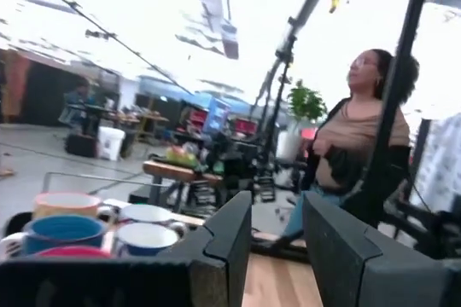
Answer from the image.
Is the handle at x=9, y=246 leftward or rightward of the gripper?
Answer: Left.
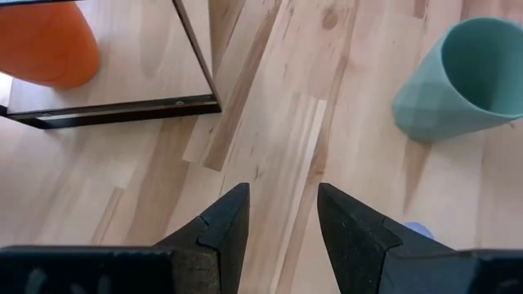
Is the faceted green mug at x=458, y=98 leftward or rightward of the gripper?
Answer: Right.
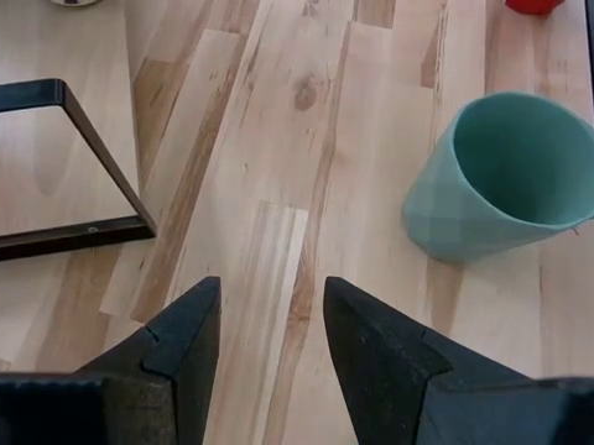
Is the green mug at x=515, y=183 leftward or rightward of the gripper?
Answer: Right.
